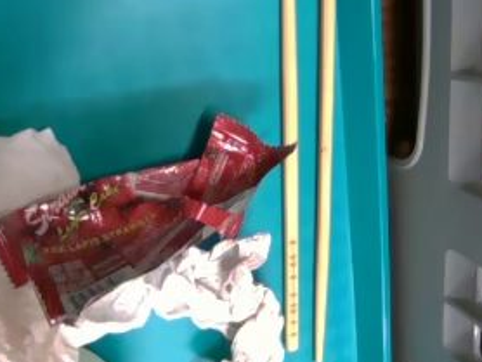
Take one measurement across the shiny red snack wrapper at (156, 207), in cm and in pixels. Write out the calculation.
True size ≈ 13.1 cm
Edges: (12, 280), (279, 147)
Size in the image = sqrt((279 - 12)^2 + (280 - 147)^2) = 298 px
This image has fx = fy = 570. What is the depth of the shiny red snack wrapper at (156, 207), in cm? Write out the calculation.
Depth = focal length * true size / size in the image = 570 * 13.1 / 298 = 25.1 cm
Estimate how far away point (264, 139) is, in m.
0.290
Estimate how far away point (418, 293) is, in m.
0.310
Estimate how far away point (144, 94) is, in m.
0.270
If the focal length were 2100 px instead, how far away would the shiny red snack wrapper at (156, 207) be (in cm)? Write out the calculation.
Depth = focal length * true size / size in the image = 2100 * 13.1 / 298 = 92.3 cm
